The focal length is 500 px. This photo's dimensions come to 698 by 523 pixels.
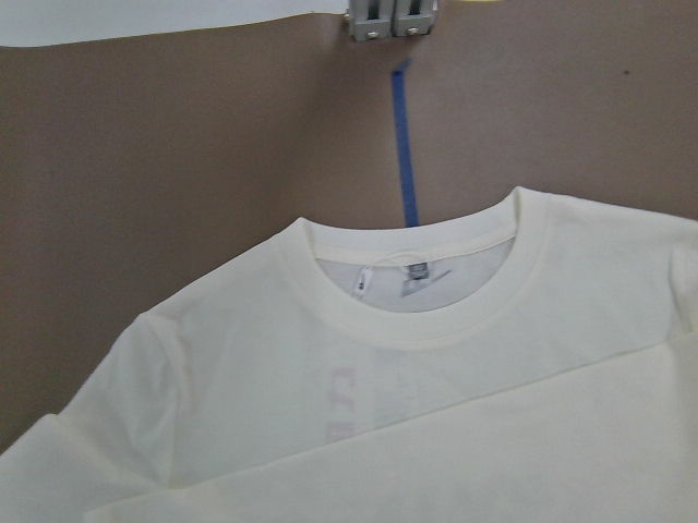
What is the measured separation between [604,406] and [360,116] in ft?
0.918

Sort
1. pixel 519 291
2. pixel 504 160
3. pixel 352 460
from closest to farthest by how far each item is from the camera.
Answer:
pixel 352 460 → pixel 519 291 → pixel 504 160

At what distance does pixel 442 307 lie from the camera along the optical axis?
36.7cm

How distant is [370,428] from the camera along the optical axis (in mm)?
348

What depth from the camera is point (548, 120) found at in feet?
1.310

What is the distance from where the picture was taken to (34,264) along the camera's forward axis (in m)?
0.382

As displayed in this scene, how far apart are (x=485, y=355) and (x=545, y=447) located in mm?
72

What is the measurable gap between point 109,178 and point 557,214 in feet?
1.138

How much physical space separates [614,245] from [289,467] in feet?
0.930

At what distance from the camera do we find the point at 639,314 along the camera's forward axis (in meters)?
0.363

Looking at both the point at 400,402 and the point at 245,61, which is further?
the point at 245,61

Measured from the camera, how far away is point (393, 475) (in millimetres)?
340

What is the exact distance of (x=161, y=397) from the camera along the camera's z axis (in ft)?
1.168

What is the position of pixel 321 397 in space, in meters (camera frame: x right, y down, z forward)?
(-0.020, 0.097, 0.354)

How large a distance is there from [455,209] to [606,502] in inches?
8.87

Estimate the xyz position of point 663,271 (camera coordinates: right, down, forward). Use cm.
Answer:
(23.0, 0.9, 36.9)

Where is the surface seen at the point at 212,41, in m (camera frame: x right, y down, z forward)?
(-0.116, -0.182, 0.421)

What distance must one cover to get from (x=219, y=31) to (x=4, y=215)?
0.226 metres

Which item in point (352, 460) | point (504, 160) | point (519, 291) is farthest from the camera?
point (504, 160)

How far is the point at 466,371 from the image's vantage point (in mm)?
357

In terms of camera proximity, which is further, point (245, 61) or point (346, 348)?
point (245, 61)

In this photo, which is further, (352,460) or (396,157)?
(396,157)

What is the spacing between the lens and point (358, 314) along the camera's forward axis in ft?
1.203
